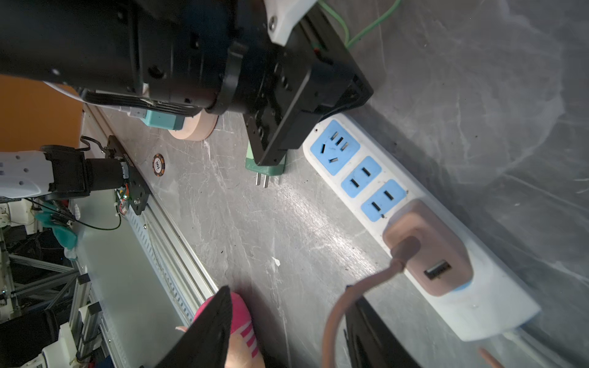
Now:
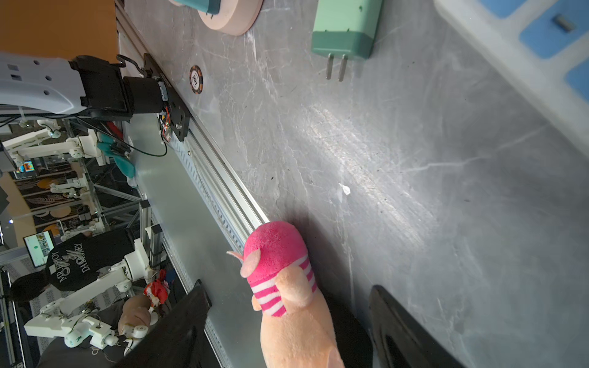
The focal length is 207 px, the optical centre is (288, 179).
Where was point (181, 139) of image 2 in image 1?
[138, 213]
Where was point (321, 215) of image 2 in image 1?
[261, 283]
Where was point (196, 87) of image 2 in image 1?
[158, 171]
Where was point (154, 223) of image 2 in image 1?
[92, 301]
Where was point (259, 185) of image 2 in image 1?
[211, 258]
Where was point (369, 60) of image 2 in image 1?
[283, 175]
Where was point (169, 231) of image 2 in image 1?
[110, 309]
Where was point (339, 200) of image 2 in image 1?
[273, 271]
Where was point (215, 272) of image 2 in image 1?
[162, 353]
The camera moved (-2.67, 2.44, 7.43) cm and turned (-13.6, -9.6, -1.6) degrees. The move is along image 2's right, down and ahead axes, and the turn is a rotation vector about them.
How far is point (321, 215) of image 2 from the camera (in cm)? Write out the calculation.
Same point in image 1: (261, 283)
Lens distortion: small, but non-square pixels can throw off triangulation
Depth by eye: about 22.8 cm
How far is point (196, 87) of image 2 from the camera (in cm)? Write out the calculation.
Same point in image 1: (158, 171)
Lens distortion: small, but non-square pixels can throw off triangulation
Depth by eye: about 33.8 cm
